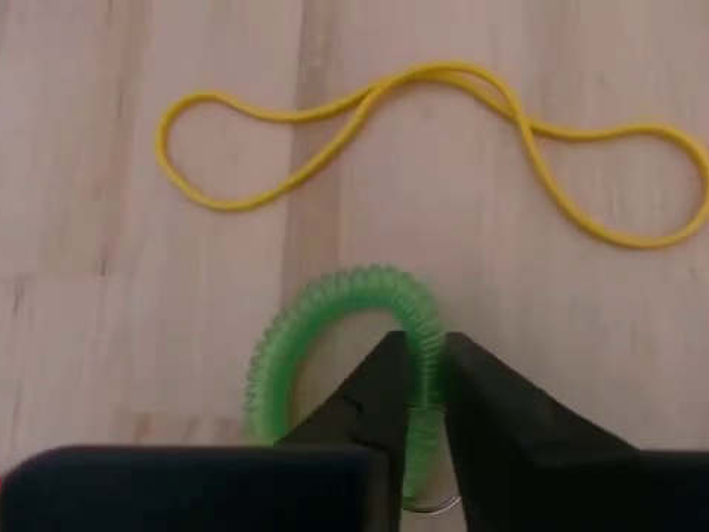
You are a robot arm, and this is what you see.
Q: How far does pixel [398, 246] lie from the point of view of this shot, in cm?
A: The depth is 11.7 centimeters.
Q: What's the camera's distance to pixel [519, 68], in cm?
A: Roughly 11.9 centimeters.
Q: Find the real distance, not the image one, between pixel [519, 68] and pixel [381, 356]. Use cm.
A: 8.3 centimeters or so.
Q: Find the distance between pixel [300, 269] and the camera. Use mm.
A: About 120 millimeters.
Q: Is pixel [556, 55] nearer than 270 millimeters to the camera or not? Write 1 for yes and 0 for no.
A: 1
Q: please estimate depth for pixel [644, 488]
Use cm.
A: The camera is 3.5 centimeters from pixel [644, 488].
